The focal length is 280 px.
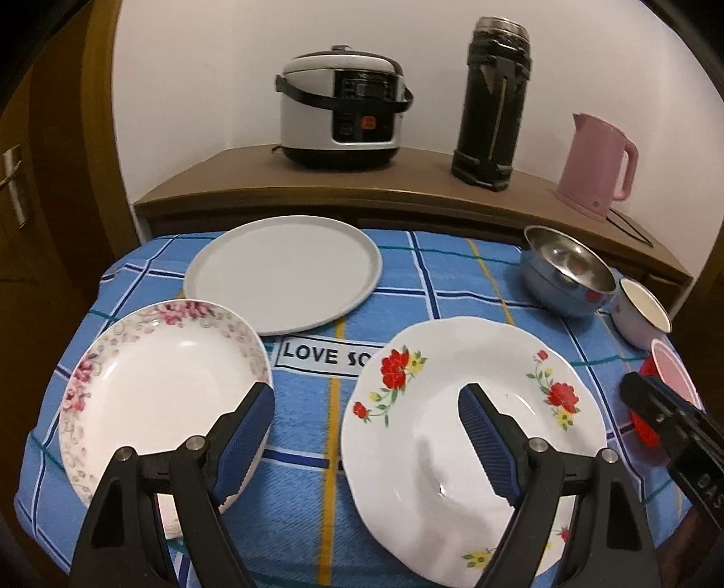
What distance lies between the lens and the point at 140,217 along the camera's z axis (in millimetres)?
335

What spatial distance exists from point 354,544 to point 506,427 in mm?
99

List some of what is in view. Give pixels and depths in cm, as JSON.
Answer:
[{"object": "blue checked tablecloth", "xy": [317, 489], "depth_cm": 12.8}, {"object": "plain grey plate", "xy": [283, 274], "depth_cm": 25.9}, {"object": "pink-flowered plate", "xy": [154, 376], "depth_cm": 16.0}, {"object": "red-flowered plate", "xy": [430, 437], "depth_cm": 15.2}]

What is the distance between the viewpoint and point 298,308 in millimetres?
227

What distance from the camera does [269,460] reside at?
136 millimetres

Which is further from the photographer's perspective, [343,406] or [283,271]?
[283,271]

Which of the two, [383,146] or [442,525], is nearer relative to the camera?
[442,525]

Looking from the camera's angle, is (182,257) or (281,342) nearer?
(281,342)

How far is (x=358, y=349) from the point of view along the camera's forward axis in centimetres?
20.5

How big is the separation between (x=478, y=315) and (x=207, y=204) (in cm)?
38.1

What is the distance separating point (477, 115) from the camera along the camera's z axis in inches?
13.38

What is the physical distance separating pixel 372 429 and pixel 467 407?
0.06m

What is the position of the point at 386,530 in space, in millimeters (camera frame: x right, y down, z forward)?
(9, 96, 94)

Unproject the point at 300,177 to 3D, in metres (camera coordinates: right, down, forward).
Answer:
(-0.094, -0.197, 0.366)

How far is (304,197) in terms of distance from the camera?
339 millimetres

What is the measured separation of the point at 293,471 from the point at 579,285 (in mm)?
270

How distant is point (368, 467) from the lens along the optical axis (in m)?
0.12

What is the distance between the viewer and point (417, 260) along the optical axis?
295 millimetres
